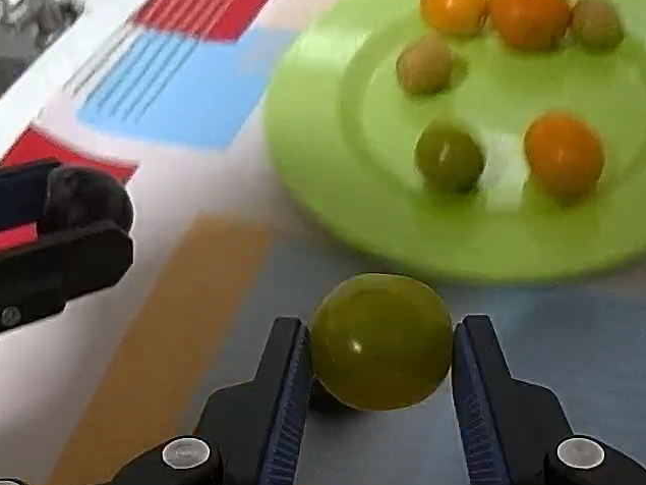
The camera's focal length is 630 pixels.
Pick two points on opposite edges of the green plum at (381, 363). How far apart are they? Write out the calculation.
Physical size ~ 2.8 cm
Edge pixels: (381, 273), (381, 412)
Size in pixels = 412 - 273 = 139 px
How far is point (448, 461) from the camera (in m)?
0.182
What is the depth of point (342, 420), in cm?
19.7
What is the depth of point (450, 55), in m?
0.288
